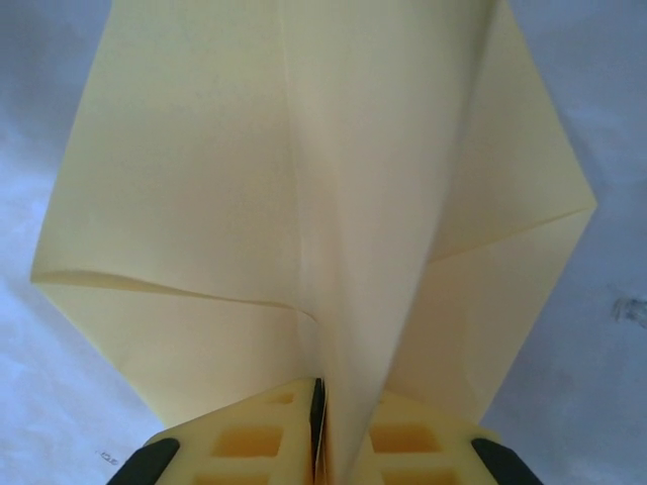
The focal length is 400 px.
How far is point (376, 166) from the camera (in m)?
0.084
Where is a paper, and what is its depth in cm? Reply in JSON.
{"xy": [257, 191], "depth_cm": 8.6}
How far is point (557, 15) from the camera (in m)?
0.074
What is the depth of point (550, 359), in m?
0.085
